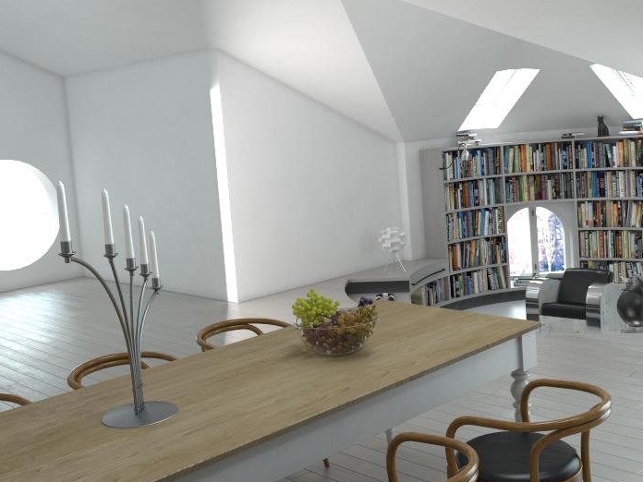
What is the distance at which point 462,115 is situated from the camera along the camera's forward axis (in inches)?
394

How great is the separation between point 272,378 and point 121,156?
280 inches

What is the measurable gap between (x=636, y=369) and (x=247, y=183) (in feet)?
14.7

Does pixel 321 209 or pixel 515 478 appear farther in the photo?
pixel 321 209

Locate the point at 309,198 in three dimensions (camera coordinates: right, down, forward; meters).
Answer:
(-0.14, -0.47, 9.14)

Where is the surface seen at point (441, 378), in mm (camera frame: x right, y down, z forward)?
(485, 553, 3336)

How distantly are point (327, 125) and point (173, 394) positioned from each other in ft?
21.1

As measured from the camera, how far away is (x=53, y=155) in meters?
10.6

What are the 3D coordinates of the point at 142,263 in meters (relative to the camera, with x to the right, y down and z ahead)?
(-0.66, 0.08, 3.06)

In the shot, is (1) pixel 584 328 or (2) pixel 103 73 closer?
(1) pixel 584 328

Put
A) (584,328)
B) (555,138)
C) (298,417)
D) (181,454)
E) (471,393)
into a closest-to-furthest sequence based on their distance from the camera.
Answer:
(181,454), (298,417), (471,393), (584,328), (555,138)

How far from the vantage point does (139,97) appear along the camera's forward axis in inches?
368

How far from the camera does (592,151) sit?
1026cm

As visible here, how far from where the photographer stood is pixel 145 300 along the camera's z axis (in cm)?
903

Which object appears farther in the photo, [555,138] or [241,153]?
[555,138]

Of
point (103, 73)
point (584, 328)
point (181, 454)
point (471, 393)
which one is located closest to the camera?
point (181, 454)

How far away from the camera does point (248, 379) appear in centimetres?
325

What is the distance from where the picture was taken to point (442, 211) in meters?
10.0

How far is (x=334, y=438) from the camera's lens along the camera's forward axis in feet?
9.64

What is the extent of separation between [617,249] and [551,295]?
2.09m

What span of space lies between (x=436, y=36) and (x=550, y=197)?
3607 millimetres

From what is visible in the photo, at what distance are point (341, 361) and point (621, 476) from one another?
1.58m

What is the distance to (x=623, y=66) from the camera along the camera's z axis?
21.0 feet
